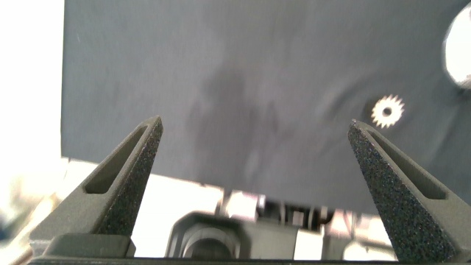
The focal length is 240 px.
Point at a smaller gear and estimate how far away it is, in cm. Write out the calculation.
Pixel: (386, 113)
Edges: (377, 101), (397, 120)
Size in the image = √((397 - 377)² + (120 - 101)²) = 28 px
Actual size ≈ 4.1 cm
Distance = focal length · actual size / size in the image = 240 · 4.1 / 28 = 35.1 cm
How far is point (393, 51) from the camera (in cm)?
34.0
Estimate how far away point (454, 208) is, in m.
0.07
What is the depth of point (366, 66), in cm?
34.4
